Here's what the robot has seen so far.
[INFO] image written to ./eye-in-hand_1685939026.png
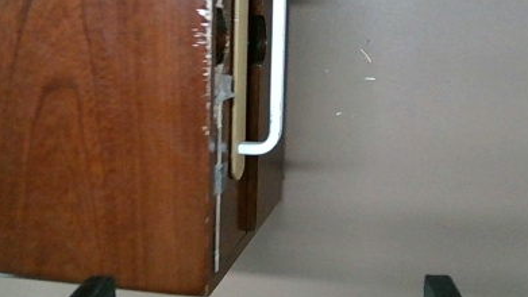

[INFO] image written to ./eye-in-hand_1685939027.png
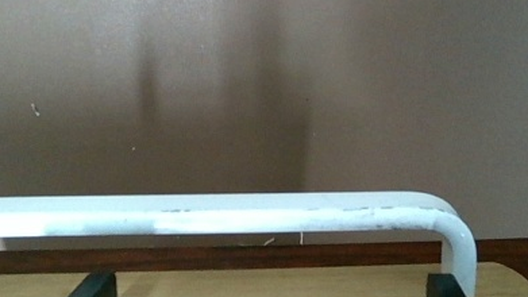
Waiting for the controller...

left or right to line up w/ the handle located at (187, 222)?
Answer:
left
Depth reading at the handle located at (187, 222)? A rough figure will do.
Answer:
0.15 m
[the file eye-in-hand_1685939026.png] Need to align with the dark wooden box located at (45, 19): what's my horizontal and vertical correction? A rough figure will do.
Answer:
left: 0.16 m, up: 0.09 m
